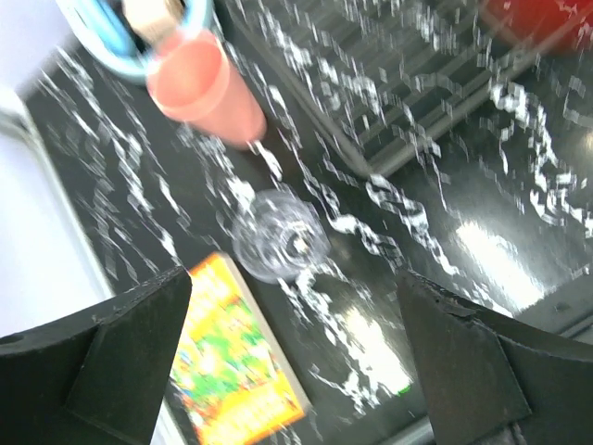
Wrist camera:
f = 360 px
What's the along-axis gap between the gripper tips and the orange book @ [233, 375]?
5.2 cm
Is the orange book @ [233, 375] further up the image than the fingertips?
no
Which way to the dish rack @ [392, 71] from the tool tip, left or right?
right
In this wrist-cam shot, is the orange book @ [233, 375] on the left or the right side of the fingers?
left
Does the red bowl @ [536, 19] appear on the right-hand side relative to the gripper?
yes
